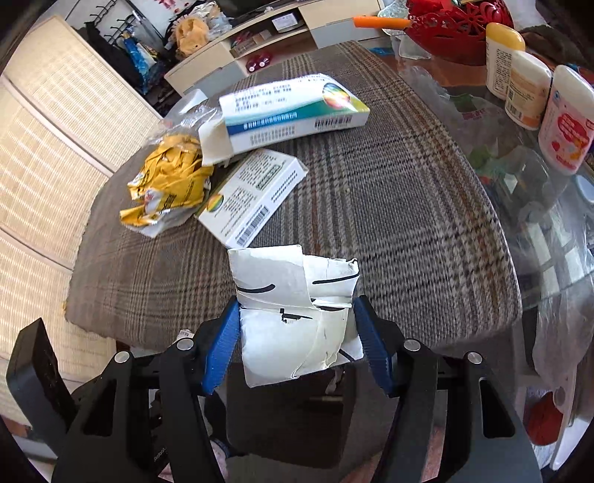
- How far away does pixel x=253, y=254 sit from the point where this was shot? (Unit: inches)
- 3.9 in.
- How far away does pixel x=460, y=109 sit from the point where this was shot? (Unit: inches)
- 10.9 in.
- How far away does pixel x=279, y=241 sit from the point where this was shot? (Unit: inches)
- 7.3 in.
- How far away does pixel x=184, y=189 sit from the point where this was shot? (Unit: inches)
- 8.3 in.
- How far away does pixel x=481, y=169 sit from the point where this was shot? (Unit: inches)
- 8.0 in.
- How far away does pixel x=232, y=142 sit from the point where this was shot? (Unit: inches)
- 6.6 in.
